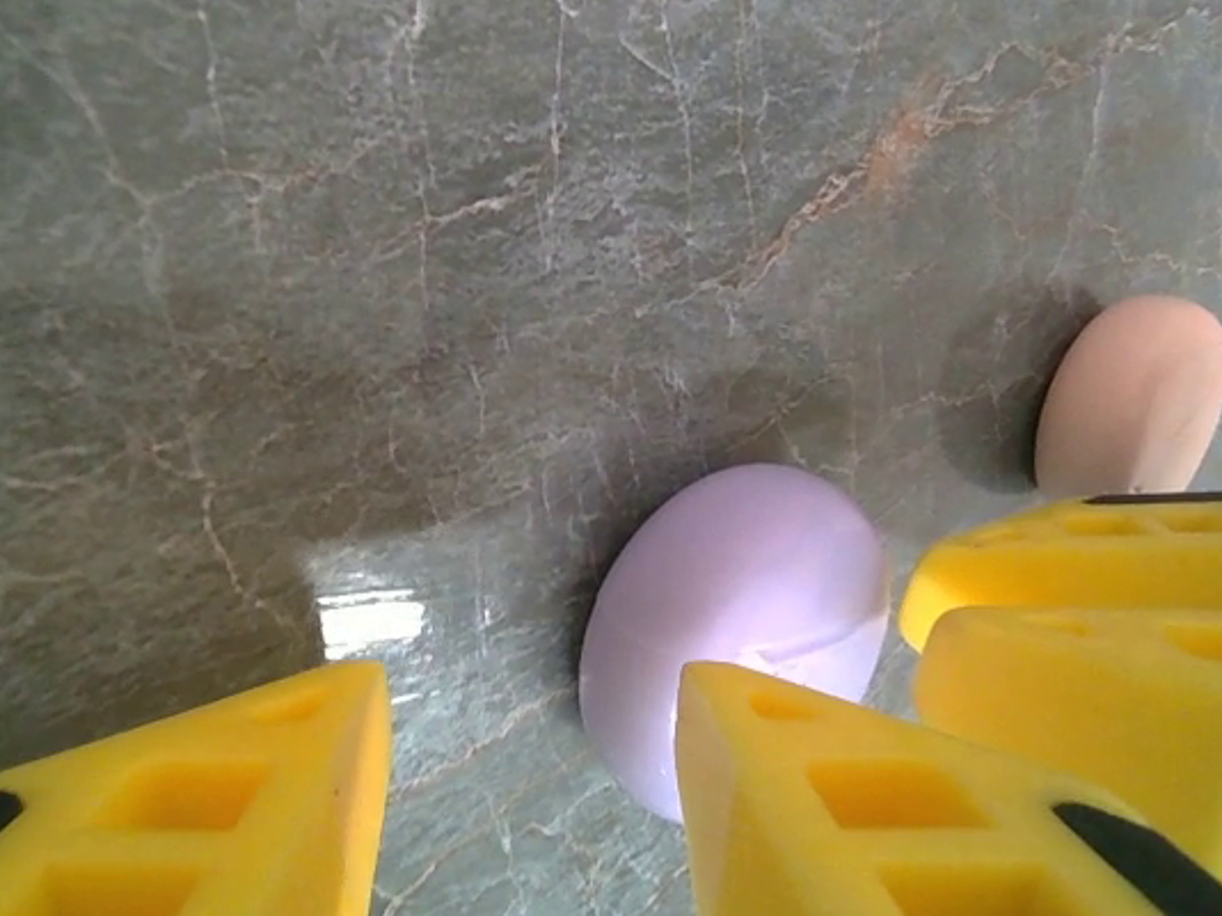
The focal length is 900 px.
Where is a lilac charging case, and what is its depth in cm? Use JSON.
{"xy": [756, 571], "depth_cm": 10.8}
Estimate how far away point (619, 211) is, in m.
0.104
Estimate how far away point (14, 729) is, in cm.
8.0
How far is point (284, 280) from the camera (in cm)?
8.3
